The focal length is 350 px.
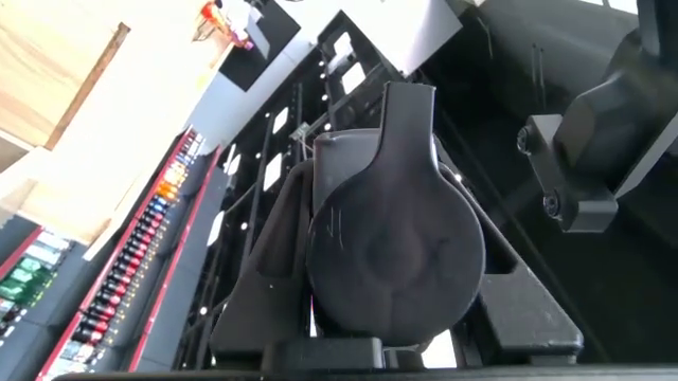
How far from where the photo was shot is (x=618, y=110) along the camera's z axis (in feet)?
0.676

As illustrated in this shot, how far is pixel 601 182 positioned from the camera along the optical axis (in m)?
0.229

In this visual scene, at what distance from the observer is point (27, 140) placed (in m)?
0.642

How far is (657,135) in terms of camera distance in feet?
0.642

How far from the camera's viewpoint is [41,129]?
642 millimetres

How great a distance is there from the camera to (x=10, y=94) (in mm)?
607

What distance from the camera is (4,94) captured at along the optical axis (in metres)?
0.606

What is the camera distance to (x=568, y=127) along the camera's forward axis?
9.45 inches

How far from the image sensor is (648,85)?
0.638 feet
